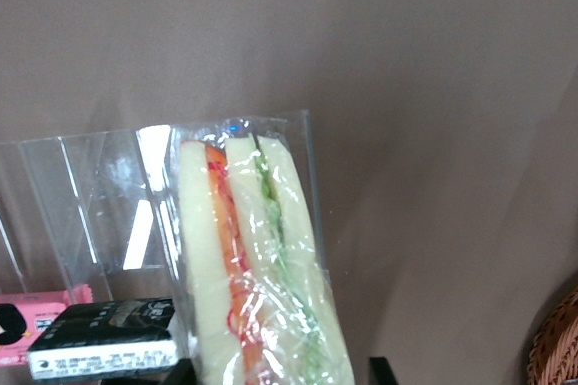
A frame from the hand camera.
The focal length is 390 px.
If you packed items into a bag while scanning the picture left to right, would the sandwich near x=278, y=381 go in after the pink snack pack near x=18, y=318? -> yes
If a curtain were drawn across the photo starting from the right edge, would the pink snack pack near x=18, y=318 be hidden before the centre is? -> no
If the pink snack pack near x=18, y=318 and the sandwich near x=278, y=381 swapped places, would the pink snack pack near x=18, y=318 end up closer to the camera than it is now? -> yes
